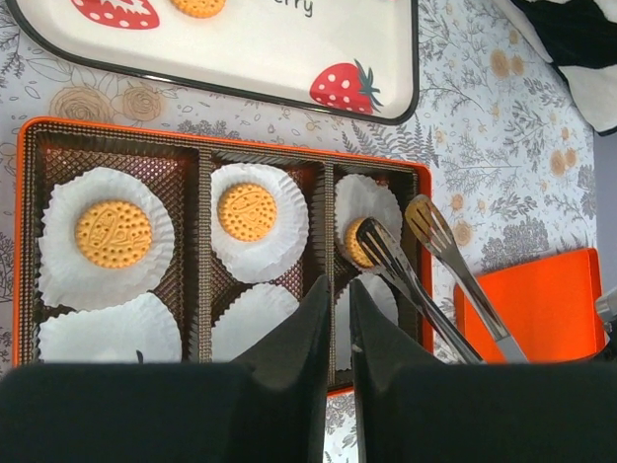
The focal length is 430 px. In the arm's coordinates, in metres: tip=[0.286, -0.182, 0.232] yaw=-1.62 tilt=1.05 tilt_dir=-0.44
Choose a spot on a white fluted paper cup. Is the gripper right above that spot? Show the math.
White fluted paper cup: at (106, 330)
Where the gripper would land: (201, 269)
Gap right in the picture ≈ -0.055 m
Gap up in the picture ≈ -0.043 m
Picture right, in the arm's axes = (cos(yaw), sin(yaw)) = (cos(-1.62), sin(-1.62)) = (-0.049, -0.999)
Picture up, in the arm's axes = (-sin(yaw), cos(yaw)) = (0.999, -0.049)
Move = gap right × picture right + gap up × picture up = -0.055 × (-0.049, -0.999) + (-0.043) × (0.999, -0.049) = (-0.040, 0.057) m
Target = tip + move = (0.286, -0.182) + (-0.040, 0.057) = (0.246, -0.125) m
Length of the move = √((-0.040)² + 0.057²) = 0.070 m
Lined up (within 0.02 m)? 0.070 ≥ 0.02, so no
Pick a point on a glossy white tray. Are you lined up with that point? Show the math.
Glossy white tray: at (351, 29)
Where the gripper would land: (201, 269)
Gap right in the picture ≈ 0.152 m
Gap up in the picture ≈ 0.239 m
Picture right, in the arm's axes = (cos(yaw), sin(yaw)) = (cos(-1.62), sin(-1.62)) = (-0.049, -0.999)
Picture up, in the arm's axes = (-sin(yaw), cos(yaw)) = (0.999, -0.049)
Move = gap right × picture right + gap up × picture up = 0.152 × (-0.049, -0.999) + 0.239 × (0.999, -0.049) = (0.231, -0.164) m
Target = tip + move = (0.286, -0.182) + (0.231, -0.164) = (0.517, -0.346) m
Length of the move = √(0.231² + (-0.164)²) = 0.283 m
Lined up (within 0.02 m)? 0.283 ≥ 0.02, so no
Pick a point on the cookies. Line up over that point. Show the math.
Cookies: at (114, 232)
Where the gripper would land: (201, 269)
Gap right in the picture ≈ -0.052 m
Gap up in the picture ≈ 0.025 m
Picture right, in the arm's axes = (cos(yaw), sin(yaw)) = (cos(-1.62), sin(-1.62)) = (-0.049, -0.999)
Picture up, in the arm's axes = (-sin(yaw), cos(yaw)) = (0.999, -0.049)
Move = gap right × picture right + gap up × picture up = -0.052 × (-0.049, -0.999) + 0.025 × (0.999, -0.049) = (0.028, 0.051) m
Target = tip + move = (0.286, -0.182) + (0.028, 0.051) = (0.314, -0.131) m
Length of the move = √(0.028² + 0.051²) = 0.058 m
Lined up already (within 0.02 m)? 0.058 ≥ 0.02, so no
